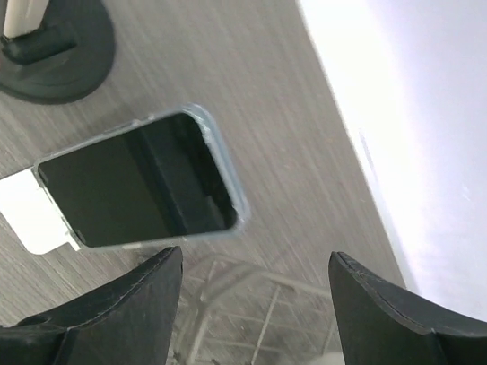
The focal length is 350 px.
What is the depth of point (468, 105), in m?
0.38
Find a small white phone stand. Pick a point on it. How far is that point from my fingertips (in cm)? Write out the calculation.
Where the fingertips would meet: at (253, 257), depth: about 14.9 cm
Small white phone stand: at (30, 212), depth: about 27.8 cm
Ahead = object depth - fingertip depth = 27.8 - 14.9 = 12.9 cm
Right of the fingertips: about -18.1 cm
Down from the fingertips: about -2.0 cm
Distance = sqrt(ahead^2 + right^2 + down^2) = sqrt(12.9^2 + (-18.1)^2 + (-2.0)^2) = 22.3 cm
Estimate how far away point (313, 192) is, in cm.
45.1
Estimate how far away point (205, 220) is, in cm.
19.8
